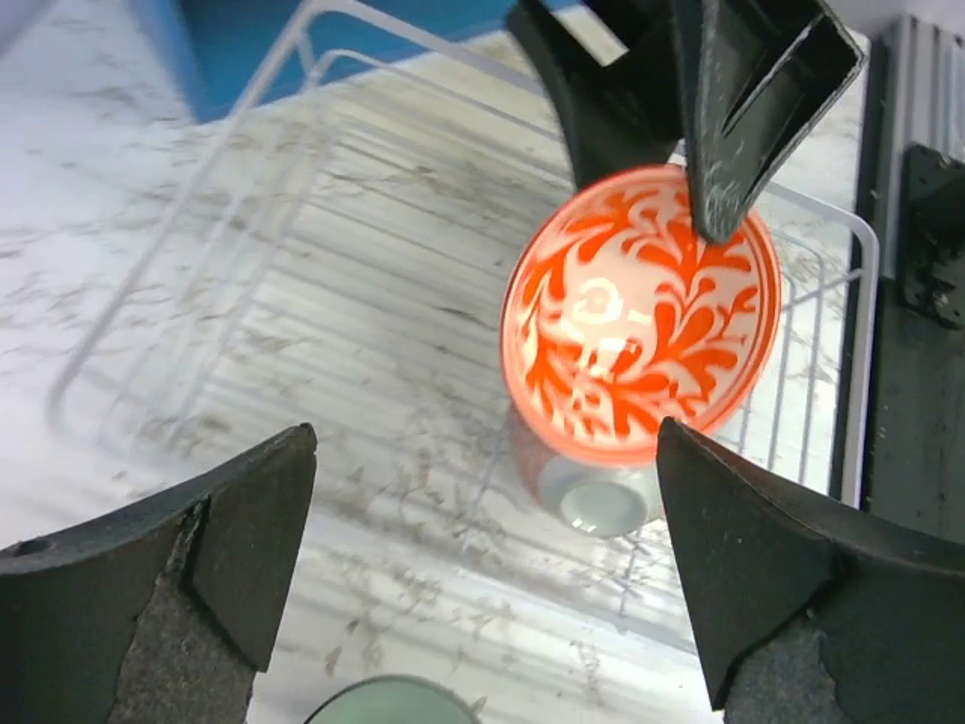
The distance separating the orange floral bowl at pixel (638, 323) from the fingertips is 13.3 cm.
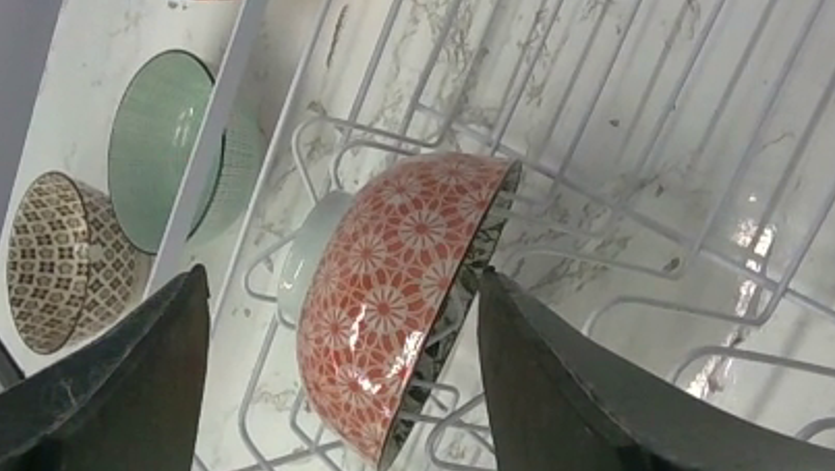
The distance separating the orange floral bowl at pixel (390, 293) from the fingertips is 8.4 cm.
